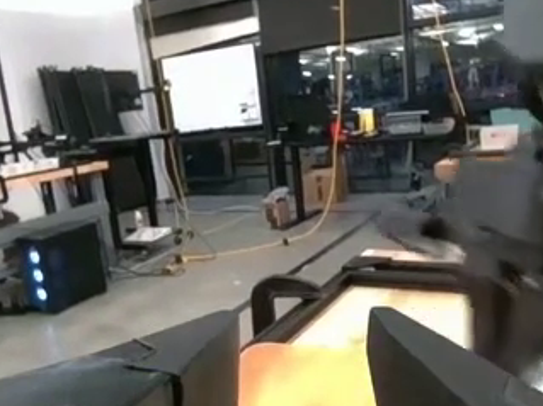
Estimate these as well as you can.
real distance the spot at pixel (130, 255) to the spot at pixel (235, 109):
5 feet
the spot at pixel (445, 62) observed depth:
16 feet
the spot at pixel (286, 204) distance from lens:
17 feet
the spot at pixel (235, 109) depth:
15 feet
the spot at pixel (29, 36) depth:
17 feet
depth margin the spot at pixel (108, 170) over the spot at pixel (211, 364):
14 feet
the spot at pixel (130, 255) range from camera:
15 feet
